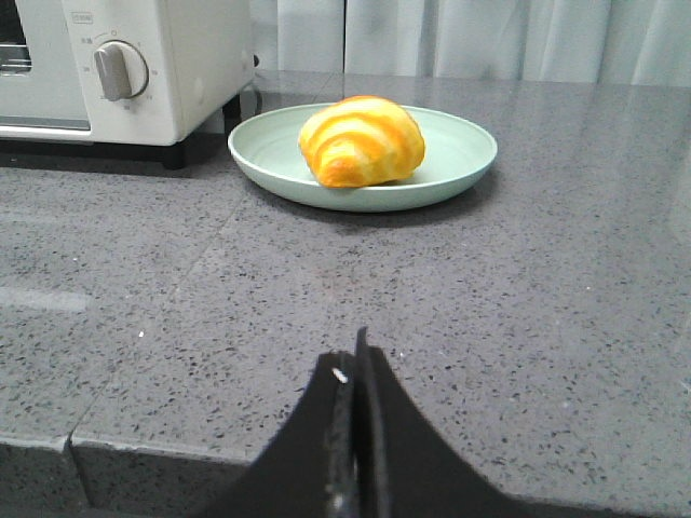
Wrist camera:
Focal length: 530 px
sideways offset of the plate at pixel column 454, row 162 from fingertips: right by 8.0 centimeters
